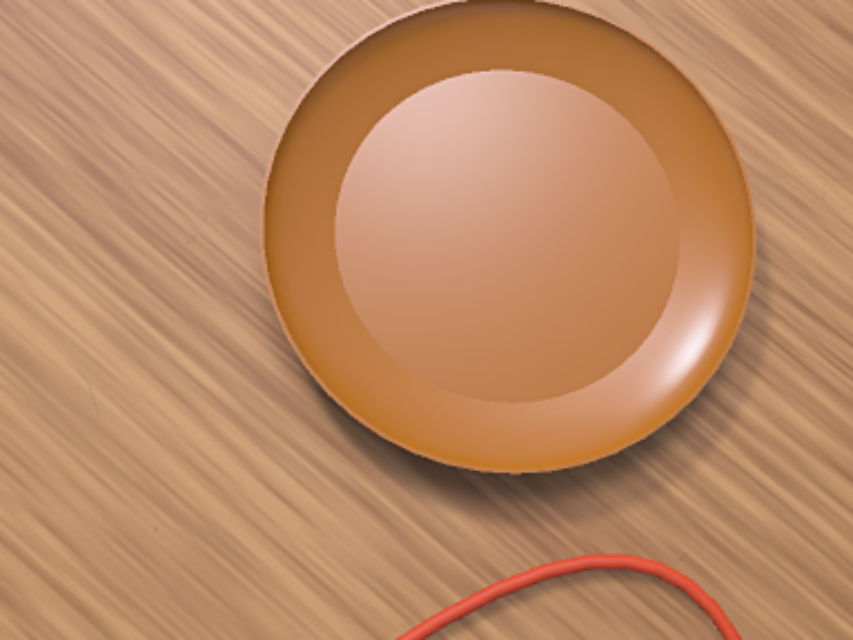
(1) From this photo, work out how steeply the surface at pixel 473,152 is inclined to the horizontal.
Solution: 0 degrees
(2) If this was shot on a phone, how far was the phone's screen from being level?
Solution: 12 degrees
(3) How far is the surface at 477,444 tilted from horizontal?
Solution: 28 degrees
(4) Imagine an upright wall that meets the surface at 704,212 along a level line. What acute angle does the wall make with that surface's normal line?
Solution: 22 degrees
